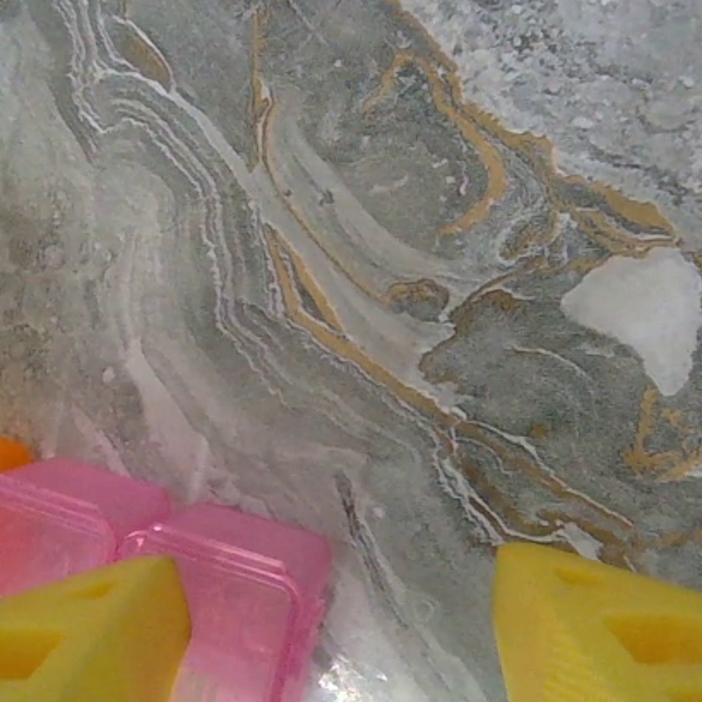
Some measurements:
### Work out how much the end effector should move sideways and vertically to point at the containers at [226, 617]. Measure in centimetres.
left by 1.6cm / down by 0.7cm

